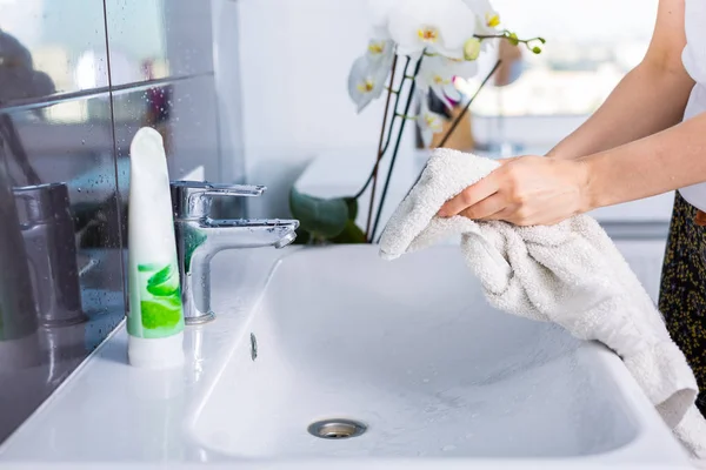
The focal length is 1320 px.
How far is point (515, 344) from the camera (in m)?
1.098
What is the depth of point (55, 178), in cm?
90.0
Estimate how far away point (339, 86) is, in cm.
156.7
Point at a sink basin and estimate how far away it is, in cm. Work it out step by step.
Pixel: (413, 373)
Edges: (230, 351), (650, 404)
Size in the image = sqrt((650 - 230)^2 + (404 - 351)^2) = 423 px
Physical size: about 34.0 cm
Distance from the camera = focal length * physical size / size in the image = 1320 * 34.0 / 423 = 106.1 cm
